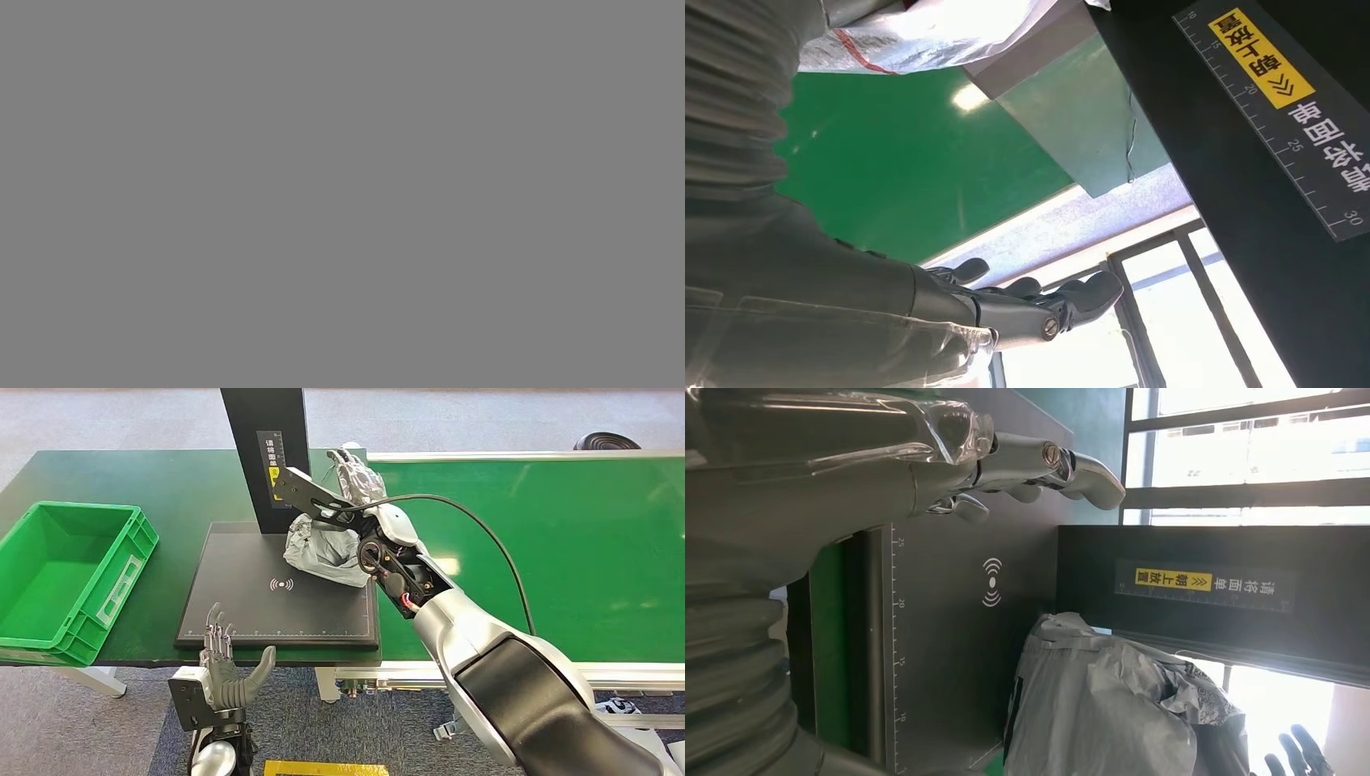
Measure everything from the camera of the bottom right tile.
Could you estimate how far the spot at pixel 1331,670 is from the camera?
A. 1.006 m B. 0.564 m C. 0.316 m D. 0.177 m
C
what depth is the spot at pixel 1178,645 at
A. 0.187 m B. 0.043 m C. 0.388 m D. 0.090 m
C
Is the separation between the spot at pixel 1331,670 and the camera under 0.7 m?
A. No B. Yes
B
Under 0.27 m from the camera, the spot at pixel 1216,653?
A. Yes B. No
B
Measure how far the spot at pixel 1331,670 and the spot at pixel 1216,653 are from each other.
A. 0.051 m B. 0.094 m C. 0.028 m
B
